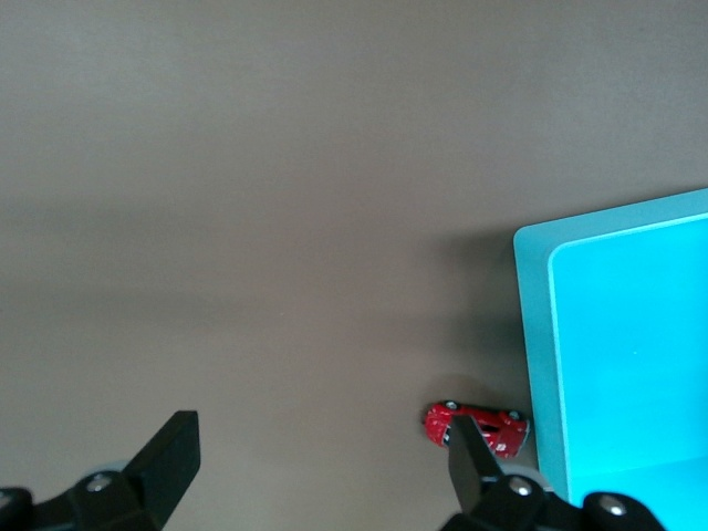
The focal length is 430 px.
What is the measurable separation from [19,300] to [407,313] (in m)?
0.39

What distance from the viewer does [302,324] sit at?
430 millimetres

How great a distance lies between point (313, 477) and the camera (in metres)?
0.48

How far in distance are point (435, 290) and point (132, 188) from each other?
30.0cm

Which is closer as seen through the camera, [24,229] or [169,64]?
[169,64]

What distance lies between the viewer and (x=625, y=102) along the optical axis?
1.214 ft

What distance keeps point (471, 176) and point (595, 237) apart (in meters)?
0.13

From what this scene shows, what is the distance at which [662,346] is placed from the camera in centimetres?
43.4

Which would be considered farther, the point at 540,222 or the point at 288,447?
the point at 288,447

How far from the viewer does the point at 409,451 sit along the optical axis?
47.5 centimetres

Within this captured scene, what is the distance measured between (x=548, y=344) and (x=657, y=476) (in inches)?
10.36

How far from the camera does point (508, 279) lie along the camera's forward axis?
416 millimetres

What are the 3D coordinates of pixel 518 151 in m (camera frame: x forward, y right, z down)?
(0.382, 0.145, -0.104)

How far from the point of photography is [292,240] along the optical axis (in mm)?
405

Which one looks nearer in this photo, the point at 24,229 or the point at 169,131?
the point at 169,131

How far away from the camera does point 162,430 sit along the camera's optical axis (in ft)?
0.43

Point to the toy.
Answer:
(478, 426)

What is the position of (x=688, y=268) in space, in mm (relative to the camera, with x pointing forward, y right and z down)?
(412, 323, 1)
